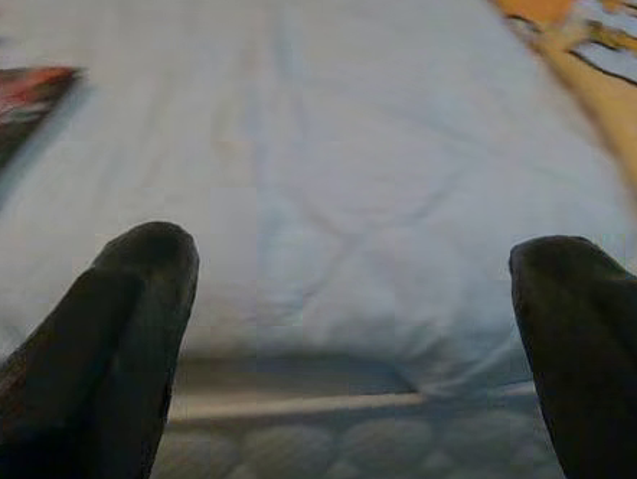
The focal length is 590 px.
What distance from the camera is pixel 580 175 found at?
41.6 cm

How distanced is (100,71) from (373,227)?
32.7 centimetres

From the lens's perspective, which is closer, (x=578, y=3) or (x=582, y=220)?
(x=582, y=220)

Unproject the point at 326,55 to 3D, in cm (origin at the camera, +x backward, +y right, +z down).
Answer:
(-56.3, 0.8, -17.9)

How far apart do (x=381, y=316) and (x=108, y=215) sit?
188mm

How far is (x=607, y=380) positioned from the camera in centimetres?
7.1

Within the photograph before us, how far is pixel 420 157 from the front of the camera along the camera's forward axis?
16.94 inches

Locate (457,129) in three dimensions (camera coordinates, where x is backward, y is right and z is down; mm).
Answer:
(-460, 110, -87)

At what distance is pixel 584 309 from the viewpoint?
0.08 m

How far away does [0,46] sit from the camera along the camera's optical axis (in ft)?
1.92

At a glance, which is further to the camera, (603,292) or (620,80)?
(620,80)

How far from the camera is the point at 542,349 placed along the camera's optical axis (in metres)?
0.09

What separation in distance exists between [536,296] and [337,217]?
0.961 feet

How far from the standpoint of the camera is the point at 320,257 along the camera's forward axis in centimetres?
36.3

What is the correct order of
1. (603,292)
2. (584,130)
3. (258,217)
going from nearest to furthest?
(603,292), (258,217), (584,130)

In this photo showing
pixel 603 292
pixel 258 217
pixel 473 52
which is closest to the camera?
pixel 603 292

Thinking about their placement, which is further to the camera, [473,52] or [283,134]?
[473,52]

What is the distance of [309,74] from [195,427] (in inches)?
12.81

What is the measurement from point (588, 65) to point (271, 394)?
38.4 centimetres

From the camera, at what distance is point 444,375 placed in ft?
1.18

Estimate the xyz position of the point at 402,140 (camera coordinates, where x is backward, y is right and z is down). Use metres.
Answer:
(-0.447, 0.065, -0.075)

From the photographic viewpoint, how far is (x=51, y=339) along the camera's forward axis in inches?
2.57

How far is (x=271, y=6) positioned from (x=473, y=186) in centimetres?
39.0
